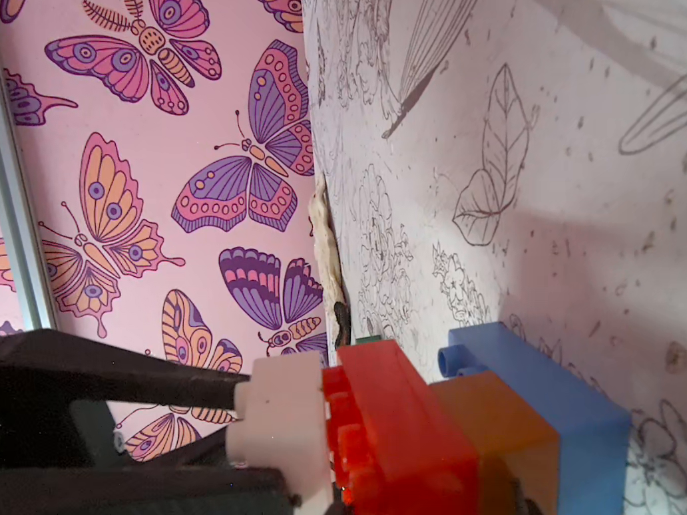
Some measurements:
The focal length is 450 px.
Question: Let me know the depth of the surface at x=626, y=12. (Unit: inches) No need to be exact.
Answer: Approximately 3 in

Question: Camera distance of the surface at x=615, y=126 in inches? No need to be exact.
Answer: Approximately 4 in

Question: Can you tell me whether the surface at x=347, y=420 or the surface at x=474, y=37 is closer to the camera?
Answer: The surface at x=347, y=420

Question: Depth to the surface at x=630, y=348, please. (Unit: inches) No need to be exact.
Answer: Approximately 4 in

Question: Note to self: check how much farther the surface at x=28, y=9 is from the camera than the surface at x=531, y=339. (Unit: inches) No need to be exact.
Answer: Approximately 21 in

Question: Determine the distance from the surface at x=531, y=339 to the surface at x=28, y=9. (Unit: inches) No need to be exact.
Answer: Approximately 30 in

